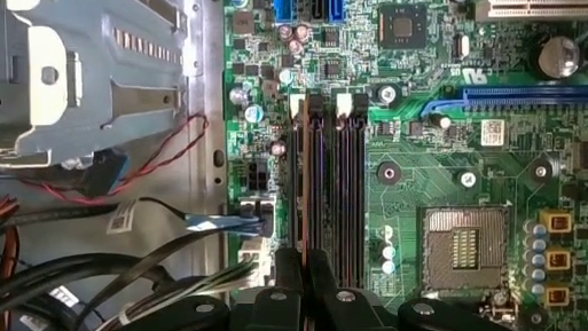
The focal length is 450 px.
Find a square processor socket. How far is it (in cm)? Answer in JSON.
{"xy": [464, 238], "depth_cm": 22.6}
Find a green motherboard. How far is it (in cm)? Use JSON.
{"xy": [469, 49], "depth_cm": 22.0}
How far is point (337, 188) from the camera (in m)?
0.220
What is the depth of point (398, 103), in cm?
22.2
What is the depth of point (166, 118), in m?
0.192
